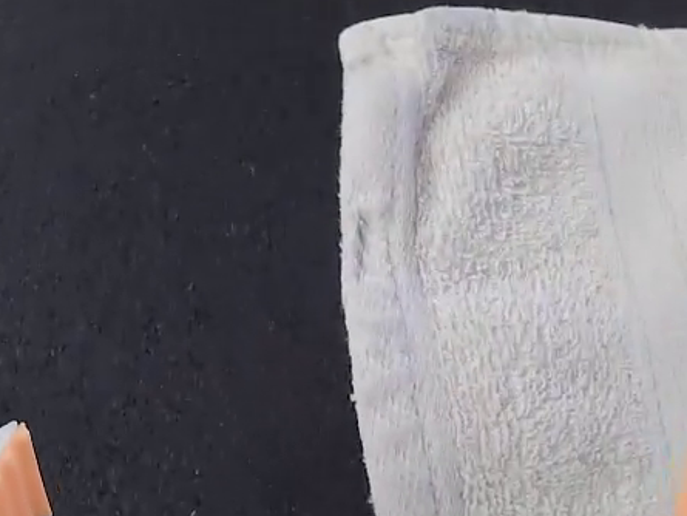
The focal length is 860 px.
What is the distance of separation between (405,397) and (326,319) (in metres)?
0.02

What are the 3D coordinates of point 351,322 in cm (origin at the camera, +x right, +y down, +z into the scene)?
(0.2, 1.4, 18.7)

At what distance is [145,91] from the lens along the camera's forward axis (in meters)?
0.21

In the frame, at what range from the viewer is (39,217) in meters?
0.19

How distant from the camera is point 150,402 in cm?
17.8

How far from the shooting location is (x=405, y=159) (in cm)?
20.1

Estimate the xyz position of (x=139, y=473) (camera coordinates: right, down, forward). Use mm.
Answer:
(-44, 45, 172)

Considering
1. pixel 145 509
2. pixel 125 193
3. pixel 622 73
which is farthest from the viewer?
pixel 622 73

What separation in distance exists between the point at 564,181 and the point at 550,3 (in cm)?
5.9

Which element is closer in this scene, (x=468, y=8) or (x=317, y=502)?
(x=317, y=502)

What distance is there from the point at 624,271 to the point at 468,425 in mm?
55

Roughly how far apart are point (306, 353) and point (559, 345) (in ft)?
0.19

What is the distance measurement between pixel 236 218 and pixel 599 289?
0.09 metres

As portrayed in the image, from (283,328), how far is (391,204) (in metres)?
0.04

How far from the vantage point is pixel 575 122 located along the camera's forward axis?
210 mm

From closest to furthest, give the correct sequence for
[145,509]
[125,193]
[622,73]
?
[145,509] → [125,193] → [622,73]

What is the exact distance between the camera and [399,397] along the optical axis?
18.1 cm

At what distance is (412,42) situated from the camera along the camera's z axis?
0.21 meters

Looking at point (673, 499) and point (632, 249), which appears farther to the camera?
point (632, 249)

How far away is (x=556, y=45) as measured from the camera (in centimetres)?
21.9

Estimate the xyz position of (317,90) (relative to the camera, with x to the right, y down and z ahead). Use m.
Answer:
(-0.007, -0.042, 0.209)

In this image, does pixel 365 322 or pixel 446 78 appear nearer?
pixel 365 322

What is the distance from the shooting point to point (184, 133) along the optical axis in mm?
203
